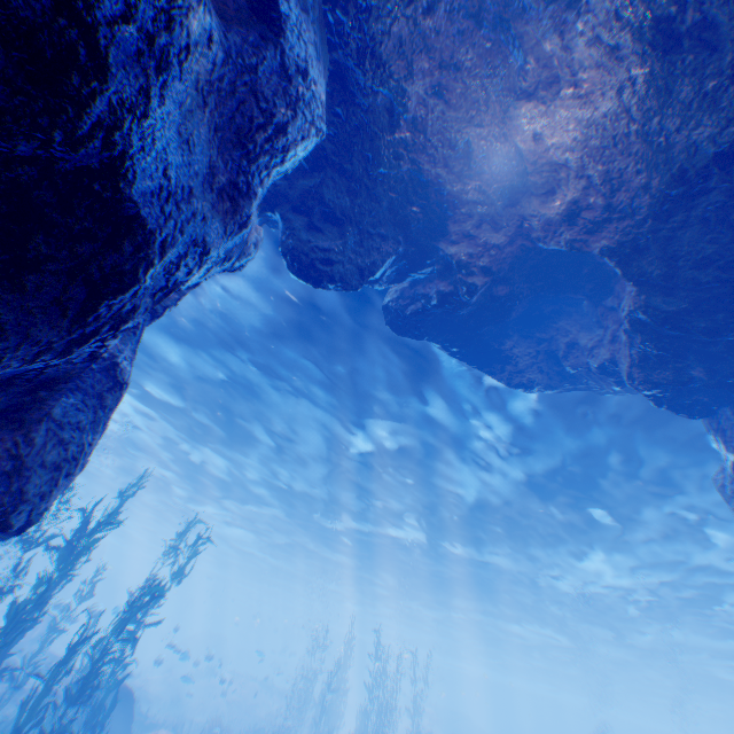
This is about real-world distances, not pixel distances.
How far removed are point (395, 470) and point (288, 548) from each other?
2199 cm

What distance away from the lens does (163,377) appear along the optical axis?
1673 cm

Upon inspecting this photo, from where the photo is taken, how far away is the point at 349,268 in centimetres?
673

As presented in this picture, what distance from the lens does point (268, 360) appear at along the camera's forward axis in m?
13.8

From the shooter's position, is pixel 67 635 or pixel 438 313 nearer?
pixel 438 313

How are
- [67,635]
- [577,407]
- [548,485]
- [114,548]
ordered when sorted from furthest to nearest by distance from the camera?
[114,548] > [67,635] > [548,485] > [577,407]

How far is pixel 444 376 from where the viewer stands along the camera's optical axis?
1195 centimetres

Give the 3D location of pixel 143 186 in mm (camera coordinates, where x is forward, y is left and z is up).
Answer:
(2352, 1429, 1157)

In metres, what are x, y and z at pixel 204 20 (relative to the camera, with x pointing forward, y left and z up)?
(2.26, 1.00, 2.14)

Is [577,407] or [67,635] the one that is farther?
[67,635]

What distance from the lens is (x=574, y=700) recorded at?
57.8m

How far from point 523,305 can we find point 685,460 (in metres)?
8.92

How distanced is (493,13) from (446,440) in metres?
12.6

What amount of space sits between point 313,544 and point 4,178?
3292 cm

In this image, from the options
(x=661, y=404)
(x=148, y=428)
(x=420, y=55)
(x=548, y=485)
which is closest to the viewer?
(x=420, y=55)

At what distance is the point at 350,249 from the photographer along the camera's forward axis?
6.66m

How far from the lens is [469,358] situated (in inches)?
375

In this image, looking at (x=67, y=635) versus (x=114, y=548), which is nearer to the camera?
(x=67, y=635)

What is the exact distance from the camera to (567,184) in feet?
16.8

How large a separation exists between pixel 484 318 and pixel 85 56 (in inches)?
302

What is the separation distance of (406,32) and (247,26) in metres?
2.09

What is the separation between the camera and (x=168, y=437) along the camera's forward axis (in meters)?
21.8

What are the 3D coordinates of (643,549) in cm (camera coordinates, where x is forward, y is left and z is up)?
(1692, -1277, -843)
